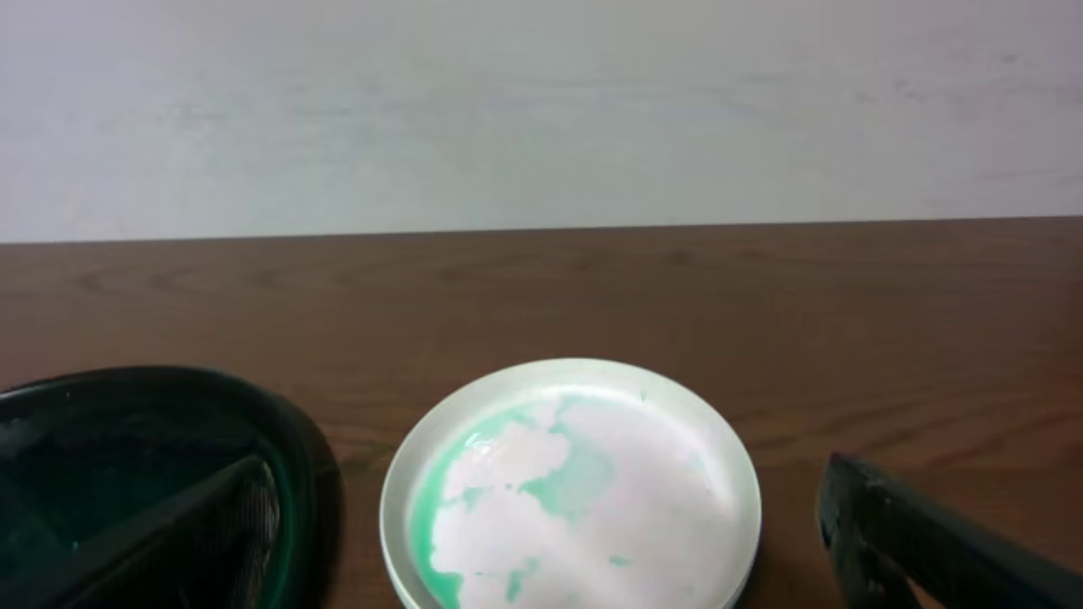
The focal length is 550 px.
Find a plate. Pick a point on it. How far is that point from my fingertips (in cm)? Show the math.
Where the fingertips would meet: pixel (535, 503), depth ≈ 9.5 cm
Plate: pixel (582, 491), depth ≈ 29.1 cm
Ahead = object depth − fingertip depth = 29.1 − 9.5 = 19.6 cm
Right of the fingertips ≈ 2.5 cm
Down from the fingertips ≈ 6.6 cm
Total distance = √(ahead² + right² + down²) = √(19.6² + 2.5² + 6.6²) = 20.8 cm
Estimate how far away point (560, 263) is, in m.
0.546
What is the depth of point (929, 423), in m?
0.330
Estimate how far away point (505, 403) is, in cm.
34.3
